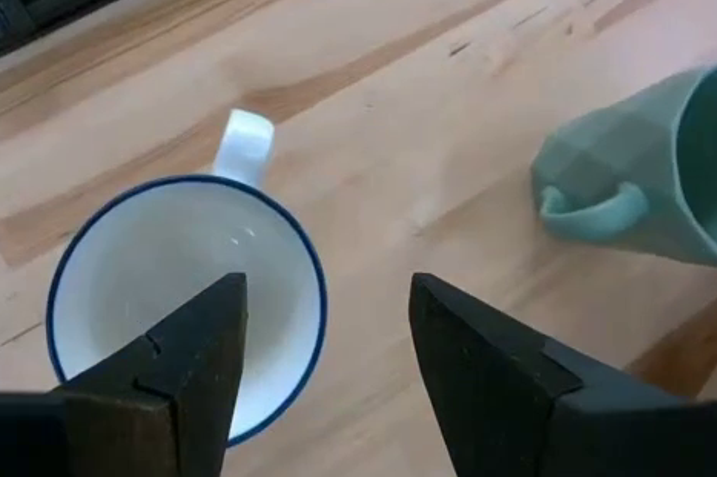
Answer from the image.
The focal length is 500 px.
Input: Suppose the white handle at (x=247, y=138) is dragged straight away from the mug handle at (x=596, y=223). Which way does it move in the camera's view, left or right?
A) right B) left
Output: B
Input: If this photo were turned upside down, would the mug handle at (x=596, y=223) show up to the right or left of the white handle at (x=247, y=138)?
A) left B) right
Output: A
